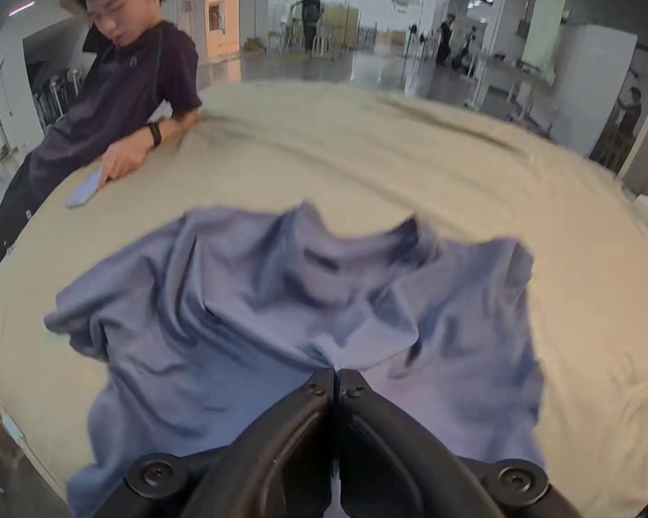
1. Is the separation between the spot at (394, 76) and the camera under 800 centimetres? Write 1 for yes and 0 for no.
1
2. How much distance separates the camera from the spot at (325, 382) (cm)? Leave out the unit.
9.1
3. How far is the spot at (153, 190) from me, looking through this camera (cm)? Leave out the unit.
35.6
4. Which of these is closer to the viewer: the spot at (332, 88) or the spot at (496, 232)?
spot at (496, 232)
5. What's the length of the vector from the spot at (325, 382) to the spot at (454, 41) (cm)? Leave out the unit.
707.0
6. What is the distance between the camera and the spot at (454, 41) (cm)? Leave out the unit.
404.6
